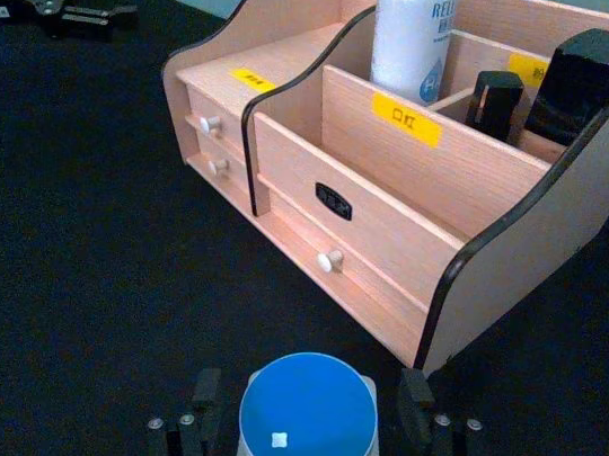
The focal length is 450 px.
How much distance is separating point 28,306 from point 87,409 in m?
0.093

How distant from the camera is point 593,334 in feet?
0.839

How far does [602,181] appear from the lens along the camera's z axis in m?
0.243

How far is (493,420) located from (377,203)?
0.124m

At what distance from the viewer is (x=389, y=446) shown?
214 mm

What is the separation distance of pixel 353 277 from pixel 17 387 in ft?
0.662

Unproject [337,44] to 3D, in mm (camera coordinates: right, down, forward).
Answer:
(21, -120, 294)

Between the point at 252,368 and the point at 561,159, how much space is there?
7.23 inches

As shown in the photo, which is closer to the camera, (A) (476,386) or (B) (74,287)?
(A) (476,386)

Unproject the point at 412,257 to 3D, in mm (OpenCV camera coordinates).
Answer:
(51, 14, 212)

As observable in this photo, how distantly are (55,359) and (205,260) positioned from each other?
11.0cm

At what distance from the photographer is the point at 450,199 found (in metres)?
0.254

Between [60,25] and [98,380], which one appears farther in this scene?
[60,25]

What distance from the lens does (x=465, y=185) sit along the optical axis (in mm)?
241

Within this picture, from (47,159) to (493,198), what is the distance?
0.384 meters

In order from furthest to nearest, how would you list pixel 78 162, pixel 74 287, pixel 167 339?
pixel 78 162, pixel 74 287, pixel 167 339

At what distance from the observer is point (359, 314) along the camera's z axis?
26.3 cm

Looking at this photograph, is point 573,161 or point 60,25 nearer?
point 573,161

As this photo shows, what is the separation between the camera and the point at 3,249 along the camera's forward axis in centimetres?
31.8

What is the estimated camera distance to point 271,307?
0.907ft

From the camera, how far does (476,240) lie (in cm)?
17.8

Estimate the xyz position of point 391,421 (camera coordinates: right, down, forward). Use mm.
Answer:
(44, 99, 223)

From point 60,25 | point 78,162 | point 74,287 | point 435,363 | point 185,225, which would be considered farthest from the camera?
point 78,162
